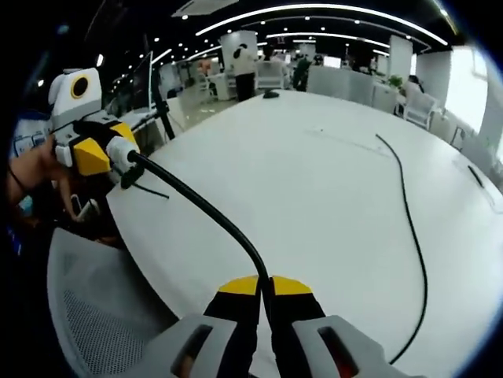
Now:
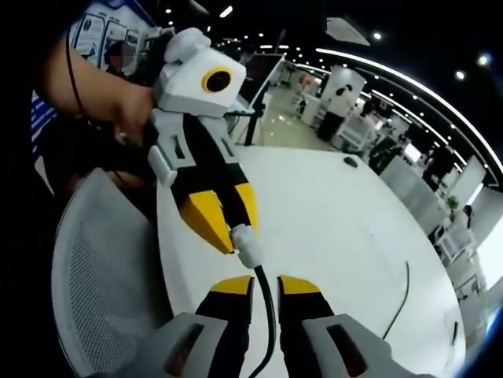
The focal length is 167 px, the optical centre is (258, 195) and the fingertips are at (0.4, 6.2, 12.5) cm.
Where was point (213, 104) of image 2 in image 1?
[87, 103]
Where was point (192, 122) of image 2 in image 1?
[80, 123]
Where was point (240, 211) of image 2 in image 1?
[111, 134]
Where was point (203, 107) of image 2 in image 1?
[81, 110]
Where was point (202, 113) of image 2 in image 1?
[83, 114]
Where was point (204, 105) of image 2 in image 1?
[81, 108]
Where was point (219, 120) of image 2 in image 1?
[99, 112]
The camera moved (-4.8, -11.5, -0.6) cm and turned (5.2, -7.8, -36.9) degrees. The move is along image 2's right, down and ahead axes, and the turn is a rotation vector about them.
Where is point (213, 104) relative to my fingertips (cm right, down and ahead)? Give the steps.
In image 1: (87, 103)
Lens distortion: too large to triangulate
Estimated depth ≈ 14.3 cm
Right of the camera ≈ -4.5 cm
Down from the camera ≈ -9.1 cm
From the fingertips = (right, down, depth) - fingertips = (-4.5, -9.1, 14.3) - (0.4, 6.2, 12.5) = (-4.9, -15.3, 1.8) cm
Between the fingers? no
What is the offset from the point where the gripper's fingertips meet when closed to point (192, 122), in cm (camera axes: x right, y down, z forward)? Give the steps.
In image 1: (80, 123)
Lens distortion: too large to triangulate
Estimated depth ≈ 14.2 cm
Right of the camera ≈ -6.4 cm
Down from the camera ≈ -7.1 cm
From the fingertips = (right, down, depth) - fingertips = (-6.4, -7.1, 14.2) - (0.4, 6.2, 12.5) = (-6.8, -13.3, 1.7) cm
Between the fingers? no
